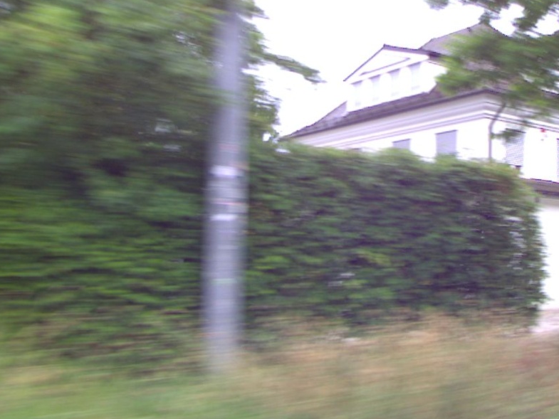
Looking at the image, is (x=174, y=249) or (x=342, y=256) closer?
(x=174, y=249)

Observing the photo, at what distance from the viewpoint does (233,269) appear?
24.7 ft

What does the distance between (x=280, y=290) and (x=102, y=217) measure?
2277mm

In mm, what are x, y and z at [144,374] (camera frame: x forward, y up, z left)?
(7699, -1713, 1437)

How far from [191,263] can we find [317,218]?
1699 millimetres

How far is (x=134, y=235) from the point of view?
7.65 metres

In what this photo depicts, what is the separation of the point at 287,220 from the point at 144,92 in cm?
308

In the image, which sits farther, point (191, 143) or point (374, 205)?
point (374, 205)

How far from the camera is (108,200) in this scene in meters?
7.14

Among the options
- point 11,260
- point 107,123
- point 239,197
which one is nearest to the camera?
point 11,260

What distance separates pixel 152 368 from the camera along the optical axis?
7743mm

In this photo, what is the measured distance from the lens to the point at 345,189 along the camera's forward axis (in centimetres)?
884

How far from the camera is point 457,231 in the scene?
985 centimetres

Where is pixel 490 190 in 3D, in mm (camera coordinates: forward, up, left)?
(10529, 287, -3225)

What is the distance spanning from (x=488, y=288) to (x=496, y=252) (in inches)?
20.7

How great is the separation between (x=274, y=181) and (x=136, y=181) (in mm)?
2023

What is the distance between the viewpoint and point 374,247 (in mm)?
8943

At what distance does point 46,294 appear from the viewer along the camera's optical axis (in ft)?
23.2

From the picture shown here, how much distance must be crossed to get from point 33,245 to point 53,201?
1.98 feet

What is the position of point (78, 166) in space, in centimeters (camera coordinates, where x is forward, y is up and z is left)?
(897, 48, 240)

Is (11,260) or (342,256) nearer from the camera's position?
(11,260)

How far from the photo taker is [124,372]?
7.76 m

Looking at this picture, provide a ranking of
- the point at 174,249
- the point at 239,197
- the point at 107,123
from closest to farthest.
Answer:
the point at 174,249, the point at 239,197, the point at 107,123
